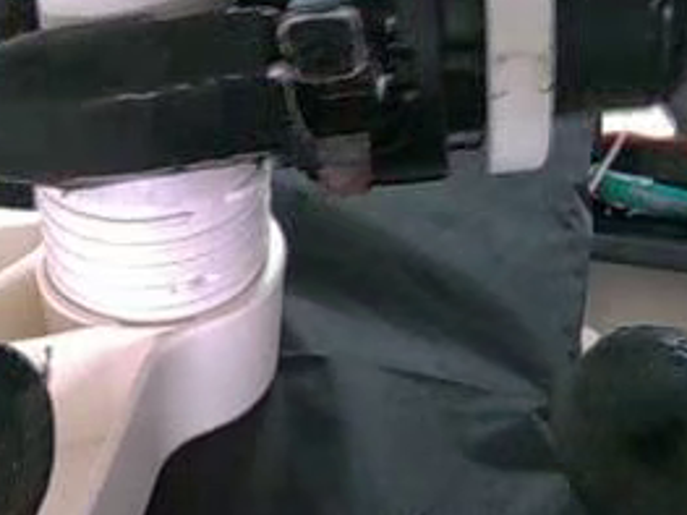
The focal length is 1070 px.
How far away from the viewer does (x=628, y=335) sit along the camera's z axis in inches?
3.83

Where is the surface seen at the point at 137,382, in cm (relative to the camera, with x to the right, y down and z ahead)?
(-4.2, 2.6, 21.5)

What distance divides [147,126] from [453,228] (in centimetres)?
16.9

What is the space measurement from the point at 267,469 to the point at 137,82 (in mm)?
115

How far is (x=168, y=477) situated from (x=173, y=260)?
0.213ft

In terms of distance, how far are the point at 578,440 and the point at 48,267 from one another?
15.2cm

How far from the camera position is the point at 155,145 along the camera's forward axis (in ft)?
0.58

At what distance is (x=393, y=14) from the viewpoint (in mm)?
174

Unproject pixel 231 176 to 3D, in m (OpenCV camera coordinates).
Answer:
(-0.021, -0.015, 0.202)

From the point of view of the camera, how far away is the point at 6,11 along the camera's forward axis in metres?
0.22

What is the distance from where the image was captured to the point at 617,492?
94 millimetres

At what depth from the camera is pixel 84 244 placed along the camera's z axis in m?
0.21

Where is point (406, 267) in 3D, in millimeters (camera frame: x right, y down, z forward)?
(18, 4, 316)

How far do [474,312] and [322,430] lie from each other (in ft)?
0.21

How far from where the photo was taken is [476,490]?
0.821 ft

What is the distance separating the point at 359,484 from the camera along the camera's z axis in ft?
0.82

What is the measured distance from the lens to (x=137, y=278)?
0.693 feet
